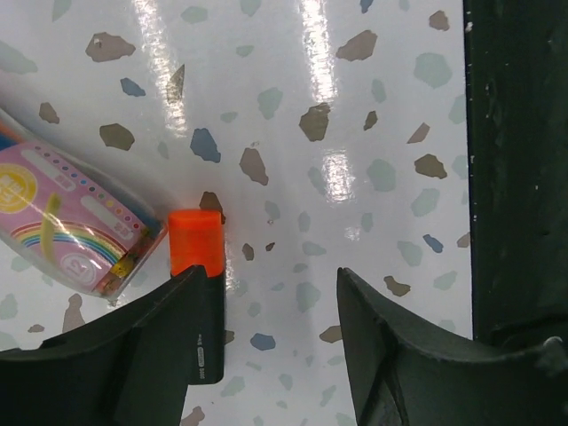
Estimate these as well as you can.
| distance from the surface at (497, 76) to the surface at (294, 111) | 10.7 cm |
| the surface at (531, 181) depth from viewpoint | 19.7 cm |
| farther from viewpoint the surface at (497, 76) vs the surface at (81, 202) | The surface at (497, 76) |
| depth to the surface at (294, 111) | 17.3 cm |
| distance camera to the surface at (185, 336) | 11.6 cm |
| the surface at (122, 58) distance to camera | 15.7 cm |
